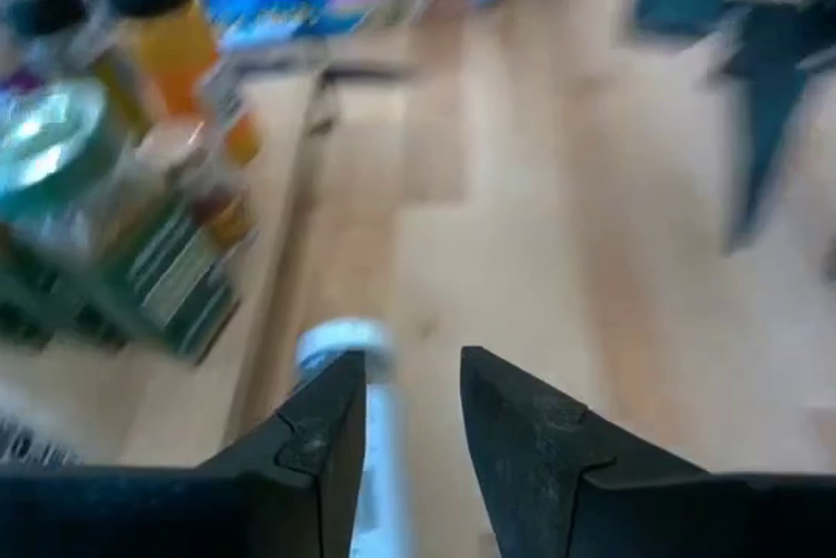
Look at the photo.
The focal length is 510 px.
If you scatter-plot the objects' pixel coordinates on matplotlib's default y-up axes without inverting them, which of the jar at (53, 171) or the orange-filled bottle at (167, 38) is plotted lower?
the orange-filled bottle

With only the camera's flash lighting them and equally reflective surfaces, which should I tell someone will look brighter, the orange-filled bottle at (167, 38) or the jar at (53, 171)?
the jar

